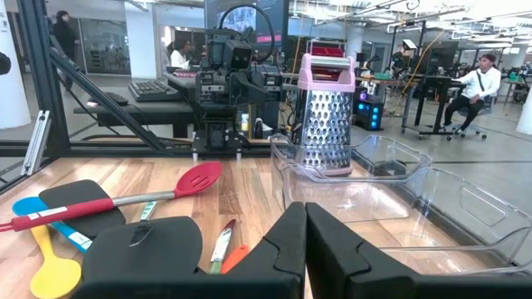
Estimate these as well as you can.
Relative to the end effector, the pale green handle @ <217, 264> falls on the left.
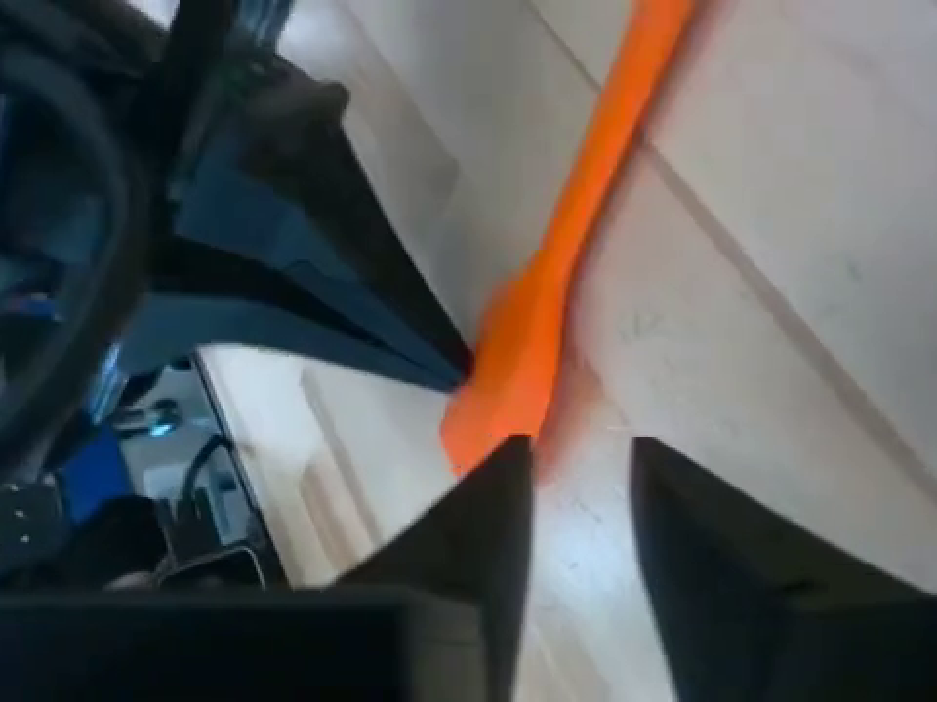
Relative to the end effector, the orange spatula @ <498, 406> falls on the left.
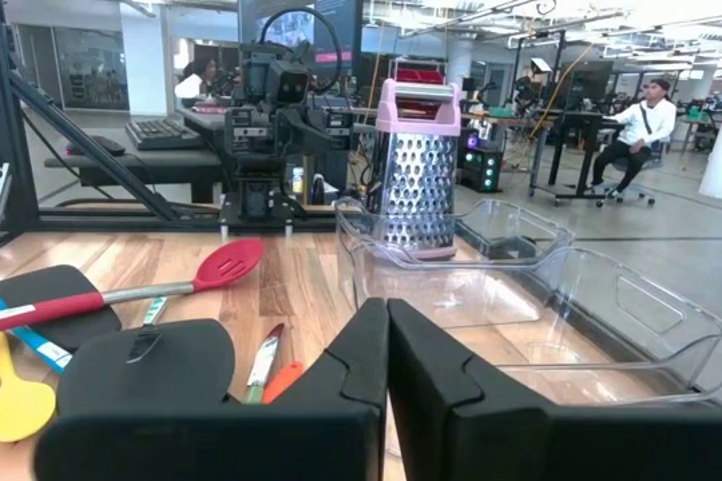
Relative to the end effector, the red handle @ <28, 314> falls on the left.
